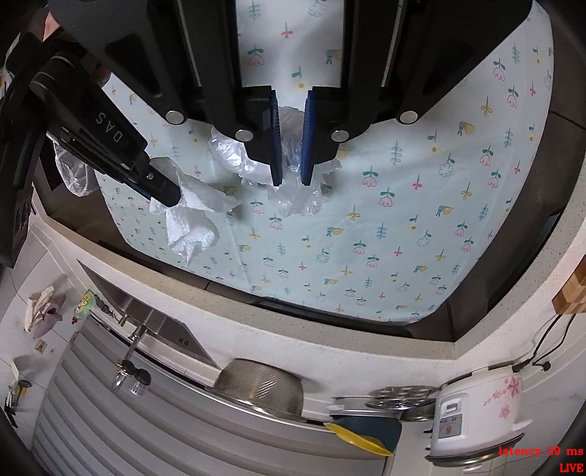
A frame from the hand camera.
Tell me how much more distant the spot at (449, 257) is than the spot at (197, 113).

My estimate is 18.3cm.

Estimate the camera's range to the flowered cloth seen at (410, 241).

Around 24.8cm.

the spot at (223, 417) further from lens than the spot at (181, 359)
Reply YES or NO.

NO

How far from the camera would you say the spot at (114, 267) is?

The camera is 40.6cm from the spot at (114, 267).

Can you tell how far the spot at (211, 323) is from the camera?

39.0cm, roughly.

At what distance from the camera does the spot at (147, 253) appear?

42.8cm or so.

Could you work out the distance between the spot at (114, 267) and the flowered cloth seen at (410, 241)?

Just about 58.7cm.

